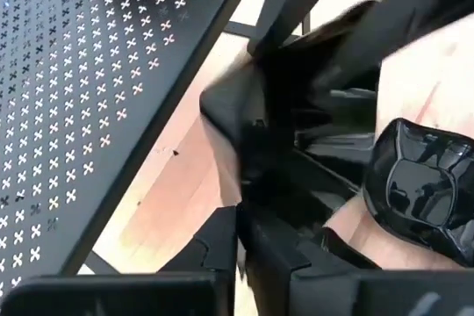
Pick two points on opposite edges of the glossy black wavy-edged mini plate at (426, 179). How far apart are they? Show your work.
Actual size ≈ 8.9 cm
Edges: (418, 244), (449, 132)
Apparent size = √((449 - 418)² + (244 - 132)²) = 116 px
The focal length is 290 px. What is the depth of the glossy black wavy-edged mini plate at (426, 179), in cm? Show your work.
Distance = focal length × actual size / apparent size = 290 × 8.9 / 116 = 22.2 cm
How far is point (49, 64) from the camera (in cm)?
19.0
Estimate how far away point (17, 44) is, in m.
0.208
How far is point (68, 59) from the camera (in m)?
0.187
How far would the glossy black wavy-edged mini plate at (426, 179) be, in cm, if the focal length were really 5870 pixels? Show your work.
Distance = focal length × actual size / apparent size = 5870 × 8.9 / 116 = 450.4 cm
